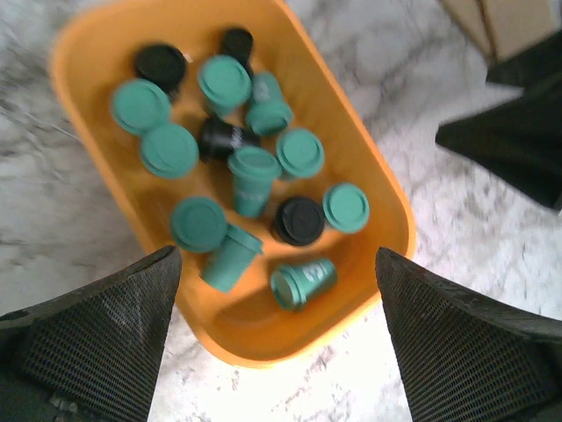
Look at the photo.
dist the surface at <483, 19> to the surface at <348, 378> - 40.0 cm
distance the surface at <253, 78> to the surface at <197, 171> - 8.6 cm
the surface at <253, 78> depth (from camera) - 27.2 cm
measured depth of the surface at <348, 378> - 27.2 cm
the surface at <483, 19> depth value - 37.8 cm
